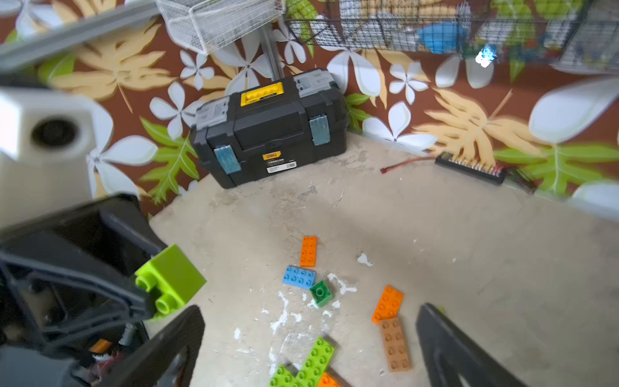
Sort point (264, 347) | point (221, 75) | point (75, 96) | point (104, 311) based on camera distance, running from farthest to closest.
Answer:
point (221, 75), point (75, 96), point (264, 347), point (104, 311)

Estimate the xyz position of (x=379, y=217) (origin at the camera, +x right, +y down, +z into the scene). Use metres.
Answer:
(0.162, 0.052, 0.491)

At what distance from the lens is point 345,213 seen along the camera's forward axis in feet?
1.701

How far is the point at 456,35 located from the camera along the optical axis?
0.325m

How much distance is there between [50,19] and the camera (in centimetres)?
40.4

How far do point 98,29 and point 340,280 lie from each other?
678 mm

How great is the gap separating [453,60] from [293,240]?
49.1 cm

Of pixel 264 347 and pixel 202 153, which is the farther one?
pixel 202 153

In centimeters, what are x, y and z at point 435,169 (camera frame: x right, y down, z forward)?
(31.7, -5.4, 54.3)

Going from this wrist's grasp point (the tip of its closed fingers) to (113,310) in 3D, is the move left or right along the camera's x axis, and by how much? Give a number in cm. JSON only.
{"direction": "left", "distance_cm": 11.7}

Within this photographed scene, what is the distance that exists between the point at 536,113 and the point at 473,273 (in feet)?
1.014

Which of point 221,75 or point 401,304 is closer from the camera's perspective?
point 401,304

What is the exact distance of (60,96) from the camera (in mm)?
128

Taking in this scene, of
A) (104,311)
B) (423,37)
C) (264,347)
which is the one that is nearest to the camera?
(104,311)

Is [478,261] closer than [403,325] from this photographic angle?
No

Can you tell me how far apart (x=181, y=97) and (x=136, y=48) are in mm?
134

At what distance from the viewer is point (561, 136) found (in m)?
0.408

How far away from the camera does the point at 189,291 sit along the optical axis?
0.431 ft

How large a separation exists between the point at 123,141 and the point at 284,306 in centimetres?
56.6

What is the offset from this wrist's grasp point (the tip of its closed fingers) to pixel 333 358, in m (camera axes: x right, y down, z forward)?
(0.040, 0.198, 0.255)

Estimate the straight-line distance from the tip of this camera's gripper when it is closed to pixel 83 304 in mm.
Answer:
153

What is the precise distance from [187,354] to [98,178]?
0.693 meters

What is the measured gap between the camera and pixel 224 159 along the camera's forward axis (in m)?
0.566

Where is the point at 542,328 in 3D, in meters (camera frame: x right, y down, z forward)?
(0.344, 0.186, 0.319)

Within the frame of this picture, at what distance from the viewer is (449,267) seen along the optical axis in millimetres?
397

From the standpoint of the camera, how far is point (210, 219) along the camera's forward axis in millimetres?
598

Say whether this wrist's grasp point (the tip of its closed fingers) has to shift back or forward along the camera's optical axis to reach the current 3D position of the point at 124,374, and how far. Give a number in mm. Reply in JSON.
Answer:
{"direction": "back", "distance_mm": 35}
